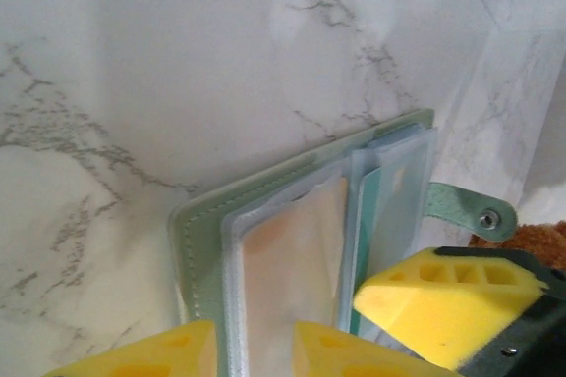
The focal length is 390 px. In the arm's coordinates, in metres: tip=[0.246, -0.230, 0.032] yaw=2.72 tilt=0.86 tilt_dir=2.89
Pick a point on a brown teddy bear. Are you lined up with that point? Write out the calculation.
Brown teddy bear: pixel (541, 240)
Spot straight below the gripper: (200, 308)
Offset right in the image ≈ 0.411 m
Offset up in the image ≈ -0.103 m, after correcting for the viewing angle (in raw pixels, the point is above the landing spot)
Image right, in the arm's axes = (cos(yaw), sin(yaw)) = (cos(2.72), sin(2.72)) = (-0.912, 0.409)
Image up, in the arm's axes = (-sin(yaw), cos(yaw)) = (-0.409, -0.912)
Move = offset right × image right + offset up × image up = 0.411 × (-0.912, 0.409) + (-0.103) × (-0.409, -0.912) = (-0.333, 0.262) m
New position = tip + move = (0.246, -0.230) + (-0.333, 0.262) = (-0.087, 0.032) m
Distance to move = √((-0.333)² + 0.262²) = 0.424 m
Lined up (within 0.02 m)? 0.424 ≥ 0.02, so no
